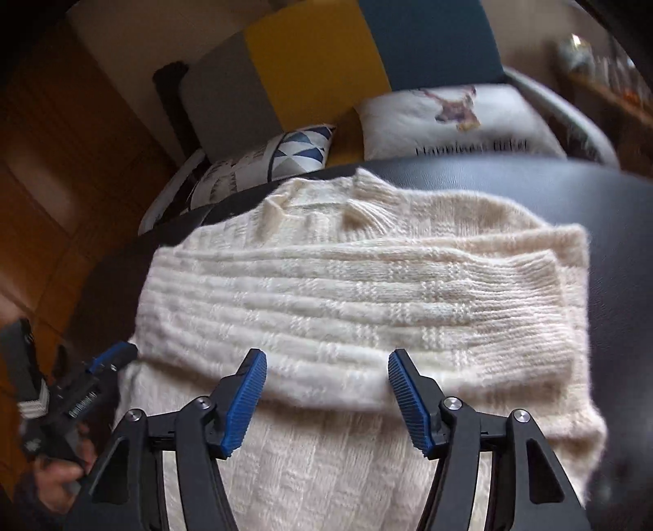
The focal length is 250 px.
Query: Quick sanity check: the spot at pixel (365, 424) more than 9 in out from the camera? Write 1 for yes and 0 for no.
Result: 0
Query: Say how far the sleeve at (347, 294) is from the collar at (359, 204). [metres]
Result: Roughly 0.094 m.
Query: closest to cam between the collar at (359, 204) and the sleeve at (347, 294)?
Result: The sleeve.
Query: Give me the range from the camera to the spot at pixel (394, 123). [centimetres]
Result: Roughly 47.3 cm.
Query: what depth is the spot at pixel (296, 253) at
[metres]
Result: Roughly 0.201 m.
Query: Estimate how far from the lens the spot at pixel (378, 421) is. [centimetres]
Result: Roughly 12.8 cm.
